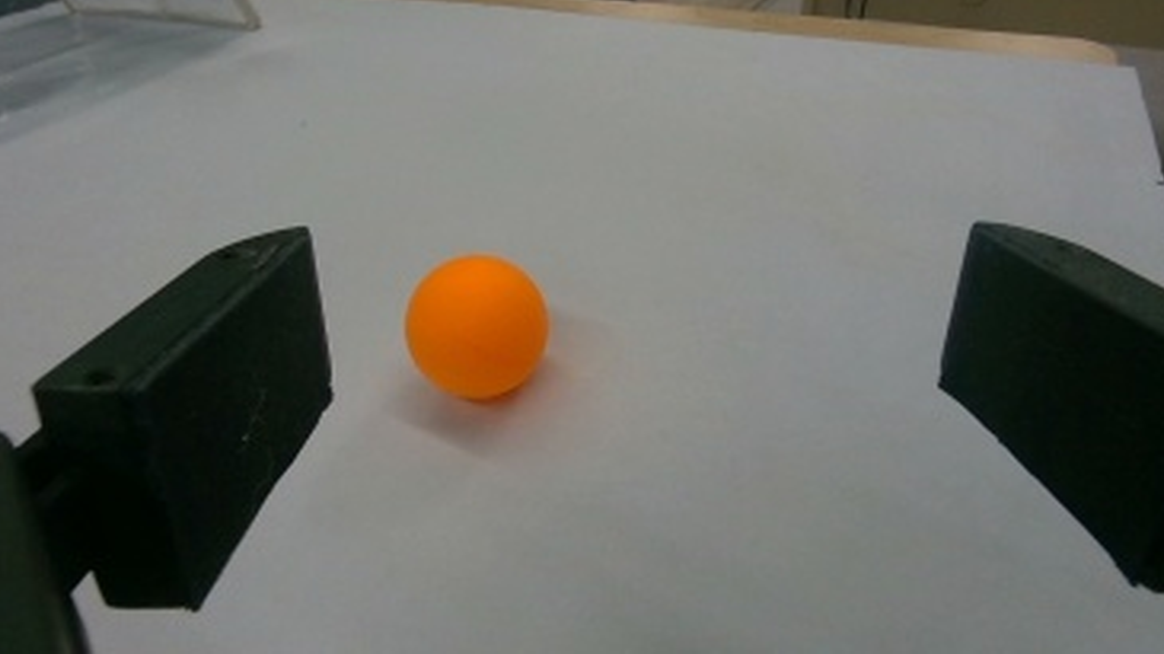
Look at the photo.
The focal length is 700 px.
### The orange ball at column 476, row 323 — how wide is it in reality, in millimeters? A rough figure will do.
Maybe 38 mm.

